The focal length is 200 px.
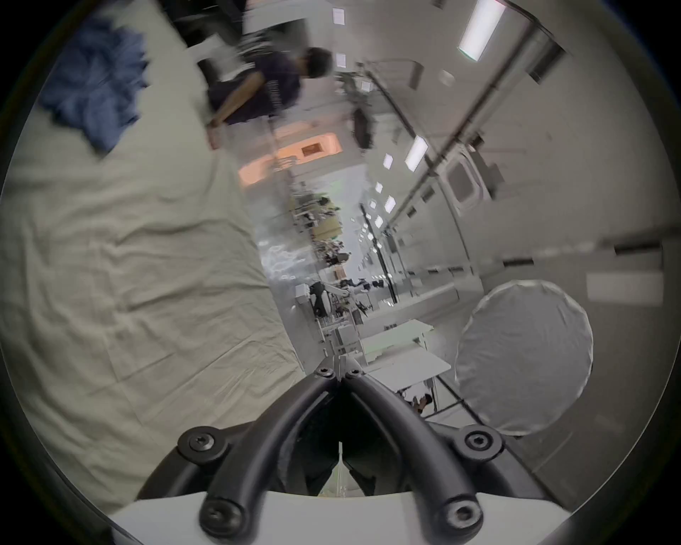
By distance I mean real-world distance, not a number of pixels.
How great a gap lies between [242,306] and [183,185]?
43.6 centimetres

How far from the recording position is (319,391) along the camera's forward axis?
7.7cm

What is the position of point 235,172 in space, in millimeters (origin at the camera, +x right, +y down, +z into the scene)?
(-462, -440, 736)

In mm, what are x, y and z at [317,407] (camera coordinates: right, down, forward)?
(-10, 56, 71)

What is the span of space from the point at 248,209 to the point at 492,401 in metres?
1.587

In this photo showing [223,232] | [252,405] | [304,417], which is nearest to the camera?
[304,417]

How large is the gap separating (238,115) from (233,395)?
48.73 inches

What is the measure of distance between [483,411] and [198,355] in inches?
50.22

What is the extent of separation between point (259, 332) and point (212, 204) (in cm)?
51.0

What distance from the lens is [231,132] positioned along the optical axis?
0.700 meters

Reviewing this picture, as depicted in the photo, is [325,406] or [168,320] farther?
[168,320]

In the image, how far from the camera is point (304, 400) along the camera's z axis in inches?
2.73

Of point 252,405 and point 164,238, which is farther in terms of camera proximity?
point 252,405

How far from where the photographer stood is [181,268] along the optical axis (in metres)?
0.360

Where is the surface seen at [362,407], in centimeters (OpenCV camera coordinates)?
(0.9, 5.6, 7.2)

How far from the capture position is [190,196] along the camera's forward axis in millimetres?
408

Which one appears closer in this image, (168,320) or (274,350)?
(168,320)

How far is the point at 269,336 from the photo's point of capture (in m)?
0.843

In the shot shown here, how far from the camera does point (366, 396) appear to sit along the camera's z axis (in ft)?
0.240

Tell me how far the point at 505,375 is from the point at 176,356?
1326mm

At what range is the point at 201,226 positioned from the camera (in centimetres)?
46.2

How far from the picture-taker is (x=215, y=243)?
1.754 ft

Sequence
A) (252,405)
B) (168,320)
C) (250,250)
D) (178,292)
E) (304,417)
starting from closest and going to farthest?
(304,417) → (168,320) → (178,292) → (252,405) → (250,250)
